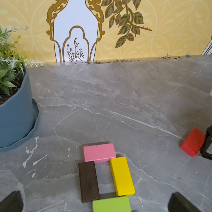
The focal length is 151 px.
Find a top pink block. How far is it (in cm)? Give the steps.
Position in the image: (99, 152)
Edge pixels: (84, 155), (115, 151)
Size in pixels = √((115 - 84)² + (155 - 151)²) = 31 px
Actual size ≈ 6.0 cm
Distance = focal length · actual size / size in pixels = 151 · 6.0 / 31 = 29.2 cm
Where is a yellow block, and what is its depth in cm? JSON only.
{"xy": [121, 176], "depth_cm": 26.5}
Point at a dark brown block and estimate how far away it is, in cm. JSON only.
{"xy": [88, 181], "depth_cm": 25.6}
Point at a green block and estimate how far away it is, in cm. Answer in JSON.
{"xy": [111, 209], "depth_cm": 23.5}
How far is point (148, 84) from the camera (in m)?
0.435
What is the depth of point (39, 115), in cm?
33.3
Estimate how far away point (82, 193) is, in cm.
24.6
